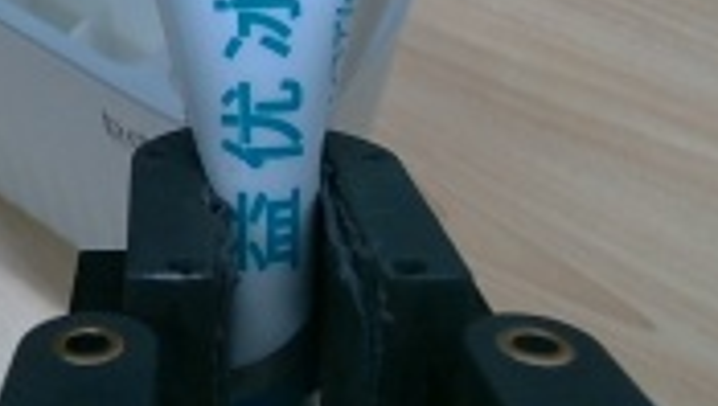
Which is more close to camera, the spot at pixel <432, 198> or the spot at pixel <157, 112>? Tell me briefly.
It's the spot at pixel <157, 112>.
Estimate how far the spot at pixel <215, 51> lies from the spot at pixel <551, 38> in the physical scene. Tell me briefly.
They're about 12.0 inches apart.
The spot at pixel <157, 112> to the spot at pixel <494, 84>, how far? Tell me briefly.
Roughly 7.5 inches in a straight line.
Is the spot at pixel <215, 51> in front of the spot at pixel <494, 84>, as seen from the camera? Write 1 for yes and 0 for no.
1
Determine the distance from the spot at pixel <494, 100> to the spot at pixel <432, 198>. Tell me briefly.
Roughly 2.1 inches in a straight line.
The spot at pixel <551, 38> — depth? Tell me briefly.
Around 14.7 inches.
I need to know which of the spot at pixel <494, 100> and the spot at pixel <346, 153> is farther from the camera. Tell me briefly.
The spot at pixel <494, 100>.
